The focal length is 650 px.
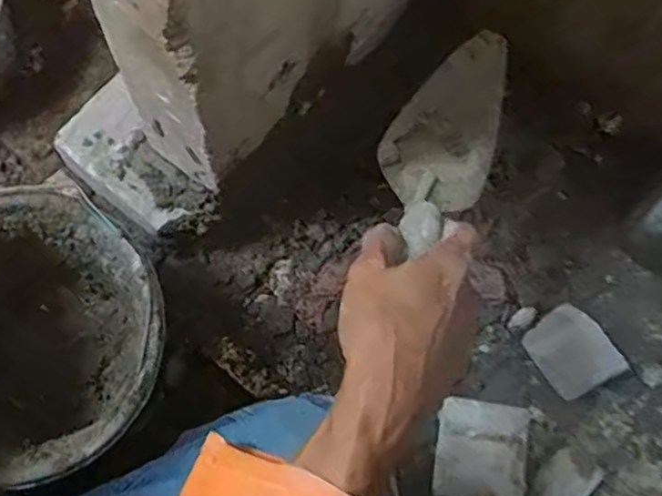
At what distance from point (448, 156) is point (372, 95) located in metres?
0.268

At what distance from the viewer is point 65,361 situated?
71.1 cm

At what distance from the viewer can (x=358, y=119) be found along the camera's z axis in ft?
2.567

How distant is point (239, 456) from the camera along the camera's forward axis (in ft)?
1.218

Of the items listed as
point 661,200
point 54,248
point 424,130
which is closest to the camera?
point 424,130

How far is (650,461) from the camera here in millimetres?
726

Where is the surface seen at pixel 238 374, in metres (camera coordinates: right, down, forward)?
(-0.107, 0.145, 0.731)

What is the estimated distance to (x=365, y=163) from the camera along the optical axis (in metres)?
0.779

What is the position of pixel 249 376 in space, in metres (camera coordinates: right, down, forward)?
(-0.094, 0.146, 0.729)

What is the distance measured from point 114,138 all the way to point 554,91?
0.523 metres

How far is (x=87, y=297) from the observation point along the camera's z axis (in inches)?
29.03

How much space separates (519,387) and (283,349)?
0.856ft

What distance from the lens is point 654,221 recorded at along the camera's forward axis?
75.3 cm

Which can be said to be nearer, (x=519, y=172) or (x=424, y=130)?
(x=424, y=130)

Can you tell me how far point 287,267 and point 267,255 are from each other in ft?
0.091

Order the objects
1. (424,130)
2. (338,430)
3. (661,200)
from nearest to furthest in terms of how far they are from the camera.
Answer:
(338,430) < (424,130) < (661,200)

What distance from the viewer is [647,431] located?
2.434ft

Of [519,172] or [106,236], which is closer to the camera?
[106,236]

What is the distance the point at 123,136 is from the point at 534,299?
498 mm

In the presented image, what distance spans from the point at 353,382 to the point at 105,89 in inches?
21.36

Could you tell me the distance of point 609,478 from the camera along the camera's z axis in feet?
2.306

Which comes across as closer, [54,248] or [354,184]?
[54,248]

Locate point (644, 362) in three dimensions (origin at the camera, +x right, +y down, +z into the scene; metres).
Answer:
(0.349, 0.131, 0.763)
